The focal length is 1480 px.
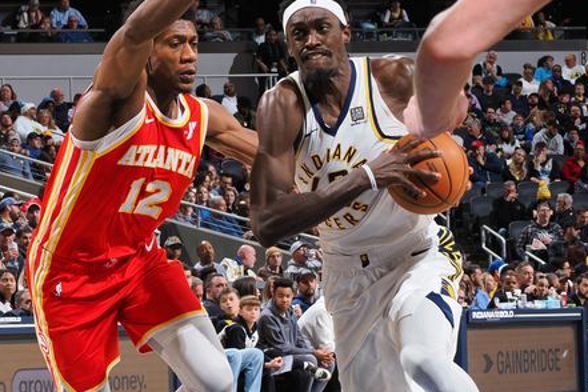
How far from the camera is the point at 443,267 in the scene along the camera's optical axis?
5.85 metres

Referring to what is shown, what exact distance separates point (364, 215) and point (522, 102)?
2311cm

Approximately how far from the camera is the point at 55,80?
89.0 feet

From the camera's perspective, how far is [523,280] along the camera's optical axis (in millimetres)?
17682

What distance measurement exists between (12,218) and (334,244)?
1152 cm

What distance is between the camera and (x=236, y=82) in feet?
93.4

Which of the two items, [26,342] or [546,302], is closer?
[26,342]

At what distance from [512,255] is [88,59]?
9791 mm

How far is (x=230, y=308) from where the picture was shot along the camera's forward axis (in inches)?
523

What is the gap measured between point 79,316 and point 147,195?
0.57m

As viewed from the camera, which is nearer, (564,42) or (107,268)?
(107,268)

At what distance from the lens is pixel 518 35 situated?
3110cm

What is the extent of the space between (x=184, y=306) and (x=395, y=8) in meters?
25.8

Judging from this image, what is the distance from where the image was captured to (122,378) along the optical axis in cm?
1306

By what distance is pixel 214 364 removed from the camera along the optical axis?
20.0 ft

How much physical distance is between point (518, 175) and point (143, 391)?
1314cm

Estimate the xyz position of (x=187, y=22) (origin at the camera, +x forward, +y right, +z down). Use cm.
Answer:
(635, -46, -74)

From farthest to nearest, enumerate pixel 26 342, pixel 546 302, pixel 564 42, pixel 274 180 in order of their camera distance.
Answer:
pixel 564 42
pixel 546 302
pixel 26 342
pixel 274 180

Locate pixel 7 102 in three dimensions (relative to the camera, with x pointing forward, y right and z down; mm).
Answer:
(24417, -4721, -1547)

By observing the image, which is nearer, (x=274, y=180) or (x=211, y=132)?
(x=274, y=180)

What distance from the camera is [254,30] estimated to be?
2979 centimetres

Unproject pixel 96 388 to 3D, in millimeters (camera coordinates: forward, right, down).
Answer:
(5968, -798, 779)

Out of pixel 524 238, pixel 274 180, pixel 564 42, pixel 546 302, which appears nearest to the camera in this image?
pixel 274 180
